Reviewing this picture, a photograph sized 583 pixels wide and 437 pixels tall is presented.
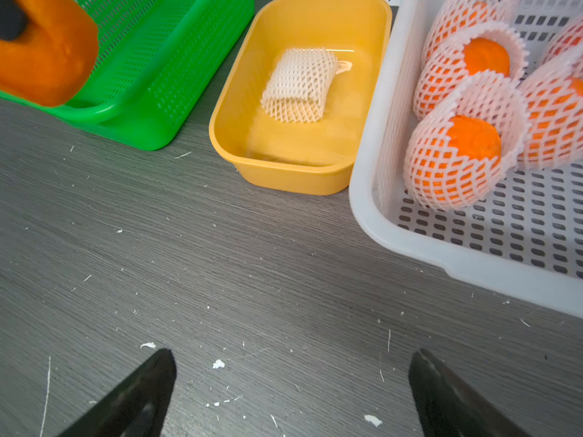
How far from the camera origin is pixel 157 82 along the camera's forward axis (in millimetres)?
266

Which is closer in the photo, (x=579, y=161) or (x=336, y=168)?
(x=336, y=168)

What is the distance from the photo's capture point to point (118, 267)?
0.281 metres

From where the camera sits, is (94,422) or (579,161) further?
(579,161)

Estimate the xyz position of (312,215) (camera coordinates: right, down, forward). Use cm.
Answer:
(2.2, -0.3, 26.3)

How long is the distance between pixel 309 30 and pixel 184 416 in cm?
43.3

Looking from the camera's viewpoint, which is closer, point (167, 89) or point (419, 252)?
point (419, 252)

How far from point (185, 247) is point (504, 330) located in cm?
30.6

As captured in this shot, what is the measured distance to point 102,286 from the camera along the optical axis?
10.85 inches

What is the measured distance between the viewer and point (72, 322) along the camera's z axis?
26.5cm

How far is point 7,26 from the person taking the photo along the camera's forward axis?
0.404 feet

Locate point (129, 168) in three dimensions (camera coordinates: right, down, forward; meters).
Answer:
(-0.219, -0.064, 0.337)

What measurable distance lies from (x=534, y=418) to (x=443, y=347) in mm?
67

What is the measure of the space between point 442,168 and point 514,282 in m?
0.091

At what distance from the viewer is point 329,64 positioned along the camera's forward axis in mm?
290

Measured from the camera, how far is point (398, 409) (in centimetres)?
18.7

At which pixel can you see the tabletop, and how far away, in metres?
[224, 265], 0.259 metres

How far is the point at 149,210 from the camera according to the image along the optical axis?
304mm
